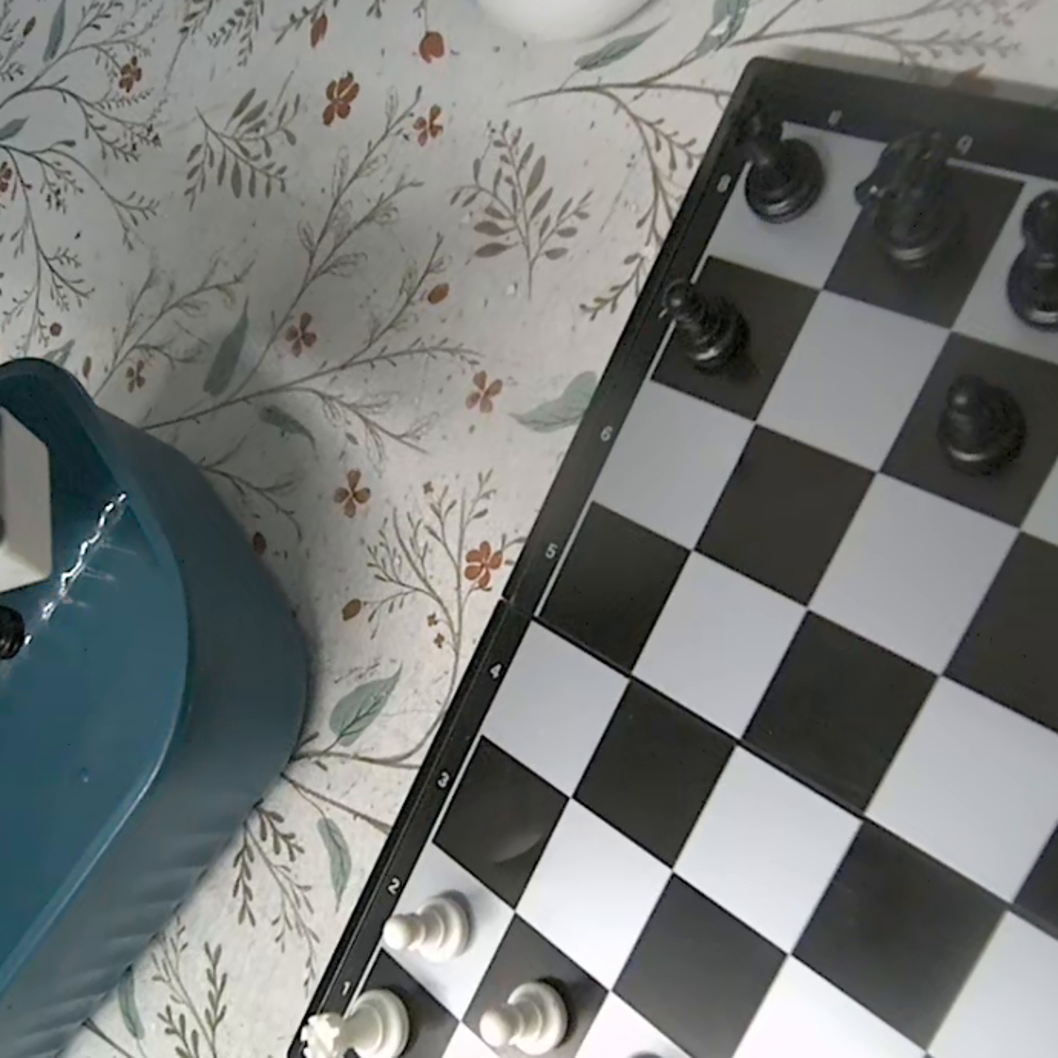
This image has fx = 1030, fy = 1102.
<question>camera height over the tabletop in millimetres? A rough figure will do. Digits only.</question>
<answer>249</answer>
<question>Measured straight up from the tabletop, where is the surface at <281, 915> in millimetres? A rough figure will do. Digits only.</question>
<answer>0</answer>
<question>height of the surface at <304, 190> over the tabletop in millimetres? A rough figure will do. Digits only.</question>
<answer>0</answer>
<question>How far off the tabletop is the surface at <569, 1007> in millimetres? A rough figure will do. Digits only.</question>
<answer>17</answer>
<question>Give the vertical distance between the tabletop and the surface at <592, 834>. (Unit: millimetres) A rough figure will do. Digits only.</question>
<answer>16</answer>
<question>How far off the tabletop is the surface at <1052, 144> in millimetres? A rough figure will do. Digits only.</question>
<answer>17</answer>
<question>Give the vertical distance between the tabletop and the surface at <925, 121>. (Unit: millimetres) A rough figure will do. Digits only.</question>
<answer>16</answer>
